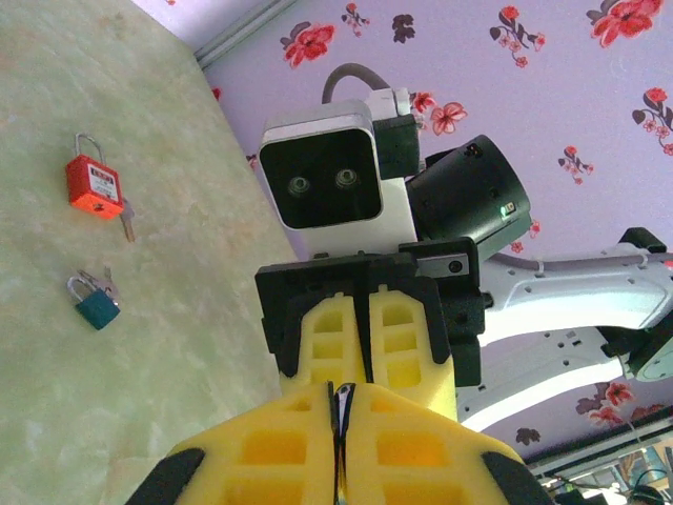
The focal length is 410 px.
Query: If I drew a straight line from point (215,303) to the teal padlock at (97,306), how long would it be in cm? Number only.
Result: 16.6
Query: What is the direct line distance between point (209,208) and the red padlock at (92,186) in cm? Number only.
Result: 22.6
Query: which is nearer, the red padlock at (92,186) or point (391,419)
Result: point (391,419)
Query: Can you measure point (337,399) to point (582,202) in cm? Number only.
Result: 80.5
